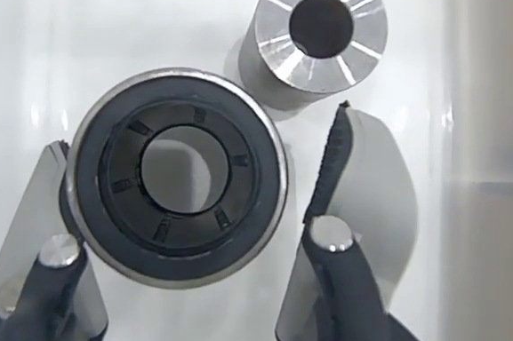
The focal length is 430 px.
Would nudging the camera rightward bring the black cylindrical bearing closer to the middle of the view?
no
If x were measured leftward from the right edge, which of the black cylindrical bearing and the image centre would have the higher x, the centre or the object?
the object
